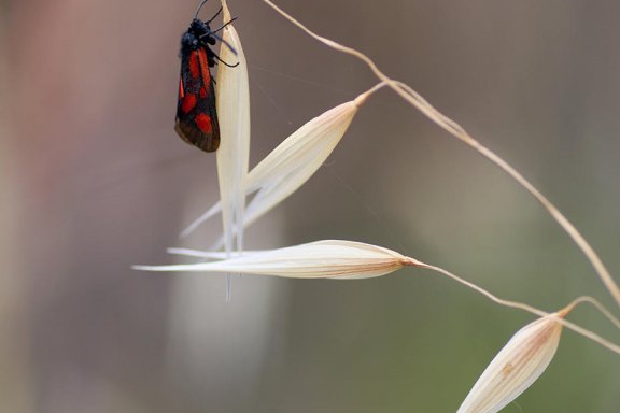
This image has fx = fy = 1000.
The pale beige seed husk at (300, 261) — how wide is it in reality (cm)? roughly 0.3 cm
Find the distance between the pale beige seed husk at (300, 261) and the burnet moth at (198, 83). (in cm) roughly 3.7 cm
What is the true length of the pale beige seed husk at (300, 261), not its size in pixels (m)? roughly 0.028 m
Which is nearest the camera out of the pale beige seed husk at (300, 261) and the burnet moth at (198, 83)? the pale beige seed husk
